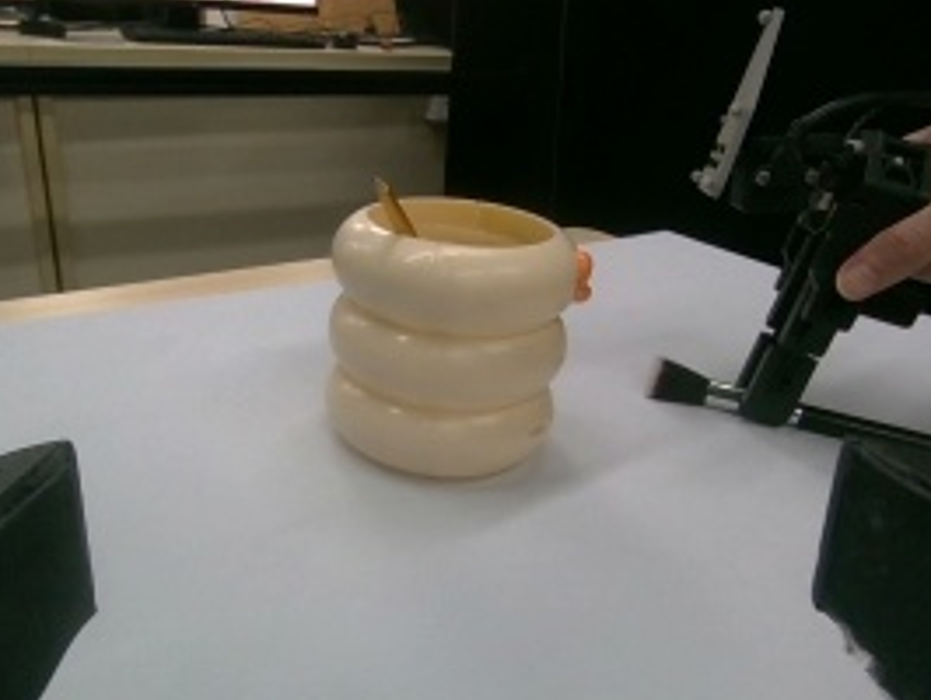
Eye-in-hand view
Input: Claim one: the cup located at (446,341) sits left of the brush located at (684,379). Claim two: the cup located at (446,341) sits right of the brush located at (684,379). Which claim is true, the first claim or the second claim?
Output: the first claim
Input: Suppose I flip the picture like a mirror. Where does the cup located at (446,341) land relative to the brush located at (684,379): right or left?
Output: right
